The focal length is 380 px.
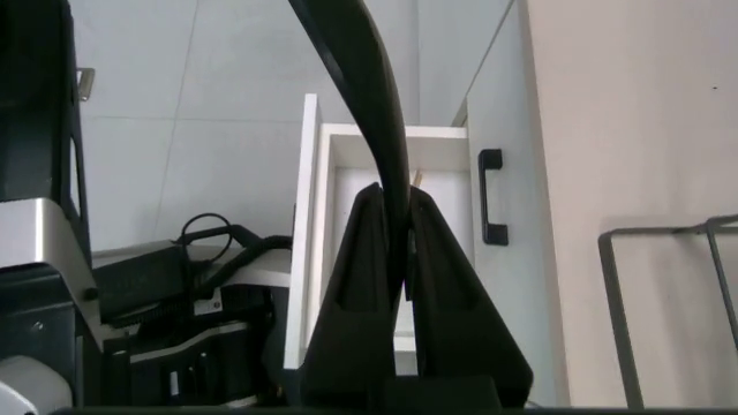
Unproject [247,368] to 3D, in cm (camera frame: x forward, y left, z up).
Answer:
(78.0, 24.7, -33.3)

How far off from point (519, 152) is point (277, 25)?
1113mm

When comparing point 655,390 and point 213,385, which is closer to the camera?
point 655,390

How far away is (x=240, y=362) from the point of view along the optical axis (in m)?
0.780

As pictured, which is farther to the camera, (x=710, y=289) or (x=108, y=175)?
(x=108, y=175)

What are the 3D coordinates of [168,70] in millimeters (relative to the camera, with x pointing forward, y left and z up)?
(1200, 633, 443)

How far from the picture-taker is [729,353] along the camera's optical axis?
0.709 ft

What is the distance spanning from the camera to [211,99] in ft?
3.802

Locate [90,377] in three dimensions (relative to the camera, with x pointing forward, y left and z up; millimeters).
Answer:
(300, 221, -136)

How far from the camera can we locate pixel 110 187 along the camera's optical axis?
1.109 metres

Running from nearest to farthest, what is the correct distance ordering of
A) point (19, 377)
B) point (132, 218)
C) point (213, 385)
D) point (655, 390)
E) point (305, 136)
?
point (655, 390), point (19, 377), point (305, 136), point (213, 385), point (132, 218)

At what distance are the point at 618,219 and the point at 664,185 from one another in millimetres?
44

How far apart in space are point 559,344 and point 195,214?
103.6 centimetres

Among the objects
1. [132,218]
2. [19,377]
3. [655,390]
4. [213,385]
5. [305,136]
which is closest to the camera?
[655,390]

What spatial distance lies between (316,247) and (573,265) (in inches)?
13.92

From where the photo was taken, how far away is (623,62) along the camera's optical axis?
273 mm

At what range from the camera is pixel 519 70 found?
0.344 m

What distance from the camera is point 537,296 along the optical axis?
0.943 ft

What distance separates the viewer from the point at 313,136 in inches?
20.63

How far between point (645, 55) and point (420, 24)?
3.200ft

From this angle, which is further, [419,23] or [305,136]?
[419,23]

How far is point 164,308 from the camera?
0.747 m

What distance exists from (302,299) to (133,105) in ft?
3.454
